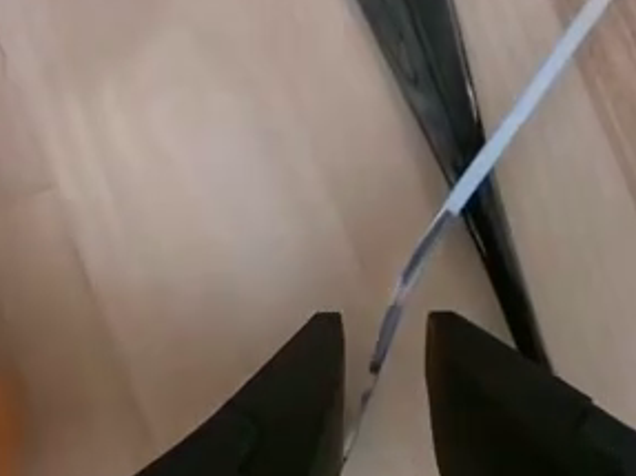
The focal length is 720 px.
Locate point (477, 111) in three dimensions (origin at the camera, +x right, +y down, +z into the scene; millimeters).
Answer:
(27, -22, 122)

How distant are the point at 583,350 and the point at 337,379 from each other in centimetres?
5.8

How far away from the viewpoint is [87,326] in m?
0.13

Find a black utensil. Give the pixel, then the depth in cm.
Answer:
(408, 9), 12.2 cm

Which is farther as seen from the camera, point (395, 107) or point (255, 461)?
point (395, 107)

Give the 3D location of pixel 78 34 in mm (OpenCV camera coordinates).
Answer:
(-44, -37, 129)

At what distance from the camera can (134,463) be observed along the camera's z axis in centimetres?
13.0

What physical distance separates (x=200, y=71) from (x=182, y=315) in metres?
0.04

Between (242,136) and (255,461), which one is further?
(242,136)

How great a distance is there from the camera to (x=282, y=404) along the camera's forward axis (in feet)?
0.24

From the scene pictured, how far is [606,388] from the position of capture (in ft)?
0.40

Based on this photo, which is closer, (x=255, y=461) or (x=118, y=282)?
(x=255, y=461)

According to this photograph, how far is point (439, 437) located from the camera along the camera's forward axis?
3.81 inches

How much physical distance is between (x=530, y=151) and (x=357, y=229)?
3.2 cm

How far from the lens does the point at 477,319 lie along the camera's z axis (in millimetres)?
124

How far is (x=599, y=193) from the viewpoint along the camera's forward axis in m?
0.12

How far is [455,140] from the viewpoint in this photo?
0.401 feet

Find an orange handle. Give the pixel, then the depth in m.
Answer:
[552, 54], 0.122 m

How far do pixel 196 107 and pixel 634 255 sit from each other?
0.263 ft
